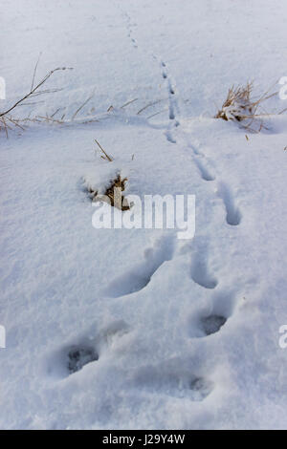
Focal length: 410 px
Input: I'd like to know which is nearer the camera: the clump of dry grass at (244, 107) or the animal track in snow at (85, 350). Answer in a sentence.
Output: Between the clump of dry grass at (244, 107) and the animal track in snow at (85, 350), the one closer to the camera is the animal track in snow.
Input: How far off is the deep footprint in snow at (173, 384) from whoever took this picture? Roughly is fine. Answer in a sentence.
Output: The deep footprint in snow at (173, 384) appears at a camera distance of 965 mm.
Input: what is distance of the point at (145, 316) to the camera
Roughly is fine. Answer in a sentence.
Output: The point at (145, 316) appears at a camera distance of 1046 mm.
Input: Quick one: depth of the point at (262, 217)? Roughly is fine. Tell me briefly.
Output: The depth of the point at (262, 217) is 1312 mm.
